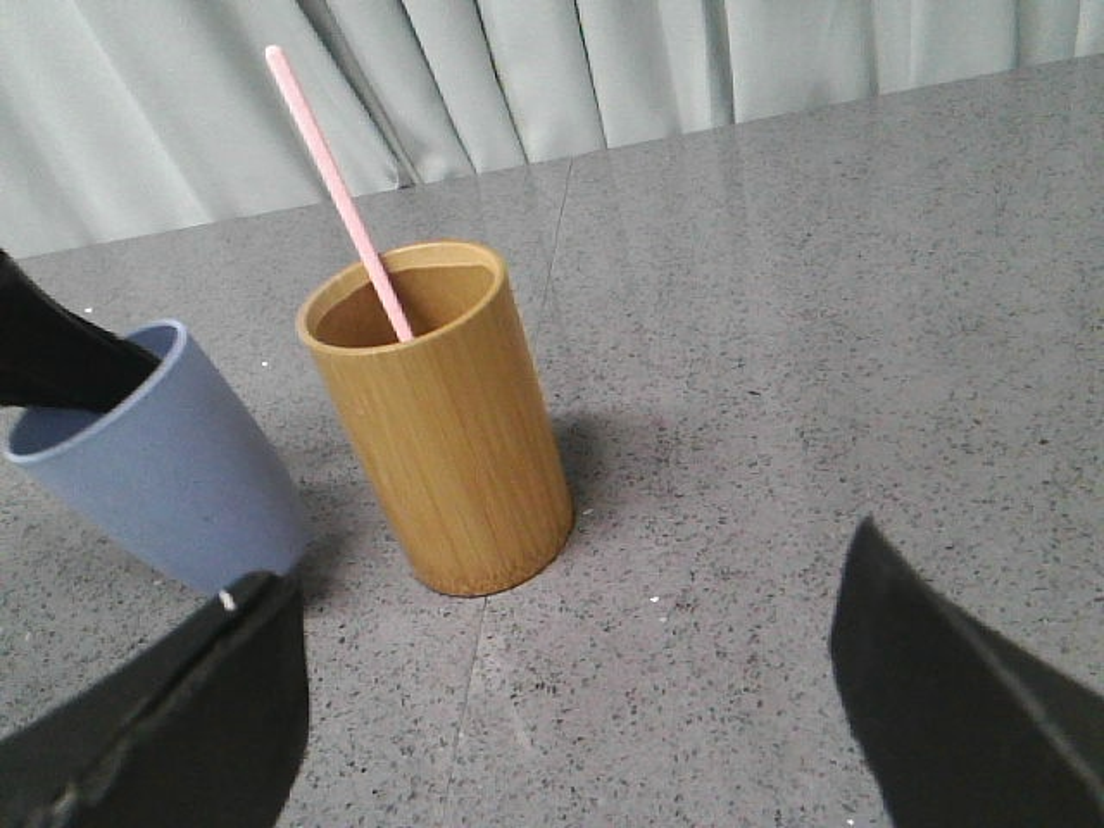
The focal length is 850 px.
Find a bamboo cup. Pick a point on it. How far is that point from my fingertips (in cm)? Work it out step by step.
Where the fingertips would meet: at (568, 627), depth ≈ 11.7 cm
Bamboo cup: at (442, 414), depth ≈ 30.9 cm
Ahead = object depth − fingertip depth = 30.9 − 11.7 = 19.2 cm
Right of the fingertips ≈ -4.1 cm
Down from the fingertips ≈ -2.4 cm
Straight-line distance = √(ahead² + right² + down²) = √(19.2² + (-4.1)² + (-2.4)²) = 19.8 cm
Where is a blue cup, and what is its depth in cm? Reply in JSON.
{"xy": [175, 473], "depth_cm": 32.6}
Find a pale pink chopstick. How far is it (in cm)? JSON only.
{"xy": [278, 61], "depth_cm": 31.3}
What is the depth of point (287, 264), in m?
0.699
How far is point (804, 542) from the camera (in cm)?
35.0
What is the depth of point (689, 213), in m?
0.605
